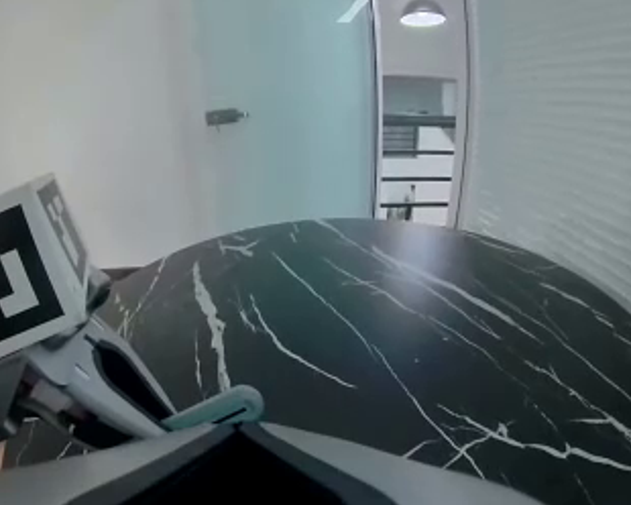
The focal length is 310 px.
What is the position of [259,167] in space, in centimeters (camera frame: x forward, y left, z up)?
(179.6, 32.6, 51.4)

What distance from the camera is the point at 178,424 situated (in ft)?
0.569

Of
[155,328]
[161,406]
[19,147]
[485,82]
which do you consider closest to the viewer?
[161,406]

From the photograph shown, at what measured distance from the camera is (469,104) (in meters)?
0.799

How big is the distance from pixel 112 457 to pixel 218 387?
22.1 centimetres

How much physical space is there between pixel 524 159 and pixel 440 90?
202.5cm

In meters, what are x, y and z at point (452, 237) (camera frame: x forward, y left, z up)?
(0.646, -0.292, 0.033)

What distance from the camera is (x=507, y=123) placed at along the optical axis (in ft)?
2.211

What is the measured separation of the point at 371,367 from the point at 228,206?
1.726 m

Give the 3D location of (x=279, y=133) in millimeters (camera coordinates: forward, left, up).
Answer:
(1735, 192, 701)

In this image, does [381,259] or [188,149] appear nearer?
[381,259]

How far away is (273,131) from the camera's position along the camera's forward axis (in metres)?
1.728

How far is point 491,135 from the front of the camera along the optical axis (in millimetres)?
740

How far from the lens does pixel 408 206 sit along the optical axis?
8.277 feet

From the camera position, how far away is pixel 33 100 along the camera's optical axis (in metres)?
1.407

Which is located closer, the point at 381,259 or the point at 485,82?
the point at 381,259

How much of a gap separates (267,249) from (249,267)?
83 millimetres

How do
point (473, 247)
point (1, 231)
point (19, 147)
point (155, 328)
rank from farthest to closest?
1. point (19, 147)
2. point (473, 247)
3. point (155, 328)
4. point (1, 231)

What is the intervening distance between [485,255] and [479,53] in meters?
0.561

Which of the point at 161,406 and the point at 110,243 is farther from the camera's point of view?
the point at 110,243

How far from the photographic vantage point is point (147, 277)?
1.587ft

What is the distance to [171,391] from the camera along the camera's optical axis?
25.5cm

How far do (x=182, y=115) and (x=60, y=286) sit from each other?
1.856 meters
